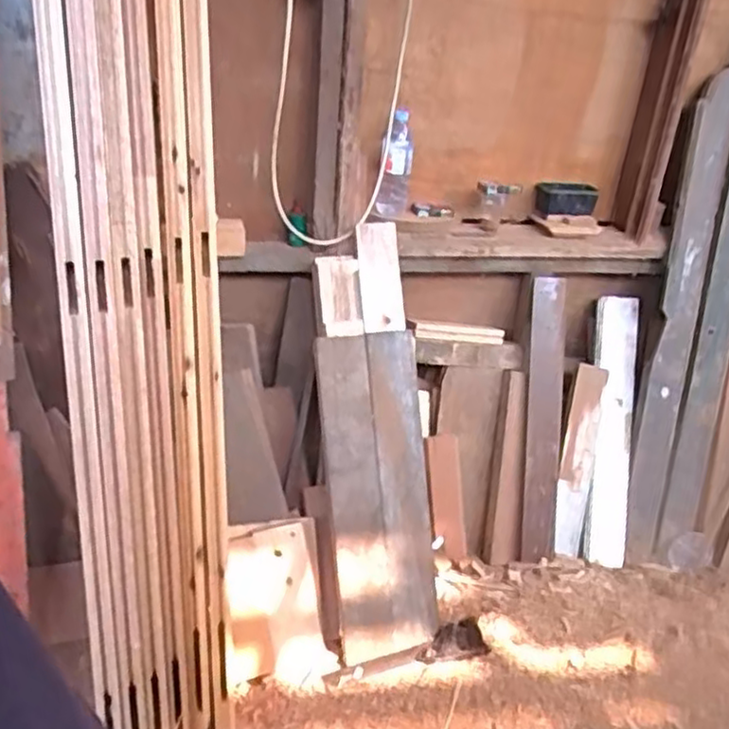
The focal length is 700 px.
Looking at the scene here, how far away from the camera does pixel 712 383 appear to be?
1.76m

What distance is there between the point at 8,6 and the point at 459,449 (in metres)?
1.31

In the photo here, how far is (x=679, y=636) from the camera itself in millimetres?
1508

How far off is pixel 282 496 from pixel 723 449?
112.7 centimetres

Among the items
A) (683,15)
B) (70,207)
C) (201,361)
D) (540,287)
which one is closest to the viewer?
(70,207)

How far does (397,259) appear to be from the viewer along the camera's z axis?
156.6cm

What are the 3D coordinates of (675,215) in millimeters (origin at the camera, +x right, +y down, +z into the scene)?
(753, -361, 1685)

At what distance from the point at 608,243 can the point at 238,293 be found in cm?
90.3

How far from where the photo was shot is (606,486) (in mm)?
1841

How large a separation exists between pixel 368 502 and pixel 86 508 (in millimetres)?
558

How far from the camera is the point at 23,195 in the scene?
4.372ft

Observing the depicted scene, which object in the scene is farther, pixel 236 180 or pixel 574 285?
pixel 574 285

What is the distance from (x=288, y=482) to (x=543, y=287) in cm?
76.9

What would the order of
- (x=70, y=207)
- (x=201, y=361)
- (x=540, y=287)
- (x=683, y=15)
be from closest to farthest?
(x=70, y=207)
(x=201, y=361)
(x=683, y=15)
(x=540, y=287)

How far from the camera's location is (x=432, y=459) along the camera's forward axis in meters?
1.79

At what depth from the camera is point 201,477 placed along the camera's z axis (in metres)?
1.22

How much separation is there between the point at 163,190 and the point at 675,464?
55.60 inches

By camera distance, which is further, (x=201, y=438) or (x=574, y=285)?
(x=574, y=285)

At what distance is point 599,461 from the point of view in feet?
6.08

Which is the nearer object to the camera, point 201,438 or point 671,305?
point 201,438

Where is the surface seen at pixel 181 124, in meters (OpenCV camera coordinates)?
(-0.294, -0.386, 1.118)

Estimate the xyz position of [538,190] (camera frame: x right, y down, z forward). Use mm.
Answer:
(411, -411, 1645)

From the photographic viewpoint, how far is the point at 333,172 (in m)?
1.50
